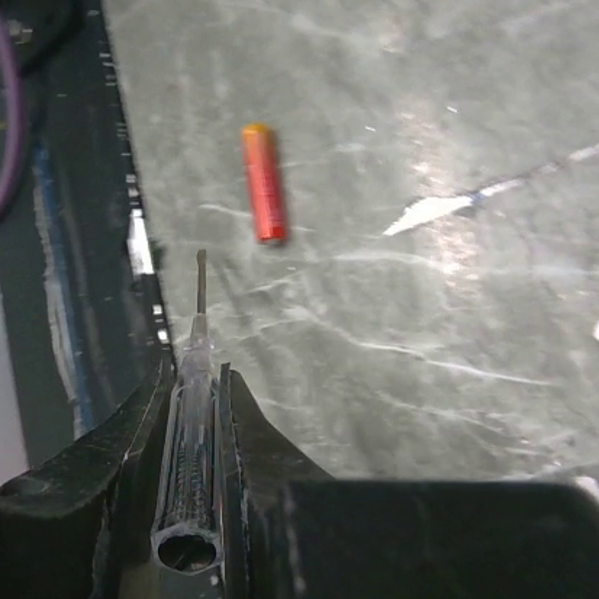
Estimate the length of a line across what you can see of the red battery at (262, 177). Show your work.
True size ≈ 4.5 cm
Endpoints: (255, 123), (272, 242)
Size in pixels = sqrt((272 - 255)^2 + (242 - 123)^2) = 120 px
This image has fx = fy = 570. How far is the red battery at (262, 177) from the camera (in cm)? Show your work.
Depth = focal length * true size / size in pixels = 570 * 4.5 / 120 = 21.4 cm
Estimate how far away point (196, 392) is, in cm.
13.7
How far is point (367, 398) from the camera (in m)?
0.186
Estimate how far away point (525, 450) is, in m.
0.156
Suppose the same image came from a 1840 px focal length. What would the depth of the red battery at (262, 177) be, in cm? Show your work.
Depth = focal length * true size / size in pixels = 1840 * 4.5 / 120 = 69.0 cm
